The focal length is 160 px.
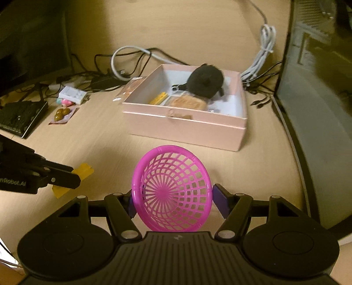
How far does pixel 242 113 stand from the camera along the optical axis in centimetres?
24.5

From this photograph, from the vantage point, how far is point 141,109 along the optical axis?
9.57 inches

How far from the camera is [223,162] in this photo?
24.4cm

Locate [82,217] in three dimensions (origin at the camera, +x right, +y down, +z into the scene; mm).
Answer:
(-44, 32, 61)

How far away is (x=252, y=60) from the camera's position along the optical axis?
0.36 meters

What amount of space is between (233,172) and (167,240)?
0.20m

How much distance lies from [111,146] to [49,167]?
0.15 metres

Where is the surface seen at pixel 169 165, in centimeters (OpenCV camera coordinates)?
(-0.7, 1.4, 12.6)

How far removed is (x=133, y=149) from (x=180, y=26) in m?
0.33

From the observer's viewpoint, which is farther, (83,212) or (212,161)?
(212,161)

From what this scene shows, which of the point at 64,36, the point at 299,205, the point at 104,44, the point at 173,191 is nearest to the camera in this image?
the point at 173,191

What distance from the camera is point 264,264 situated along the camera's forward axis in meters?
0.04

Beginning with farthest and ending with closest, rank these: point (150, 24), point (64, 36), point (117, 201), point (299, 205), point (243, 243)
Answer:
point (150, 24) → point (64, 36) → point (299, 205) → point (117, 201) → point (243, 243)

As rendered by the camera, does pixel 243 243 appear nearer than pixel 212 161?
Yes

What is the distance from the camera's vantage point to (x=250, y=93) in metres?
0.39

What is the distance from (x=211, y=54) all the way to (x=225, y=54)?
39 mm

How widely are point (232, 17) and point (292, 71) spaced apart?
0.646 feet

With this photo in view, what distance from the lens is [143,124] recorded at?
0.26 meters

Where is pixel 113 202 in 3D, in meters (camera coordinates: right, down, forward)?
(-0.036, 0.030, 0.081)

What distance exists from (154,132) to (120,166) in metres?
0.08

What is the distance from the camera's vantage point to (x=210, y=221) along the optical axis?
0.608 feet

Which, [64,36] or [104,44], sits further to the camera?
[104,44]

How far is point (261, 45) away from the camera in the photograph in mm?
300
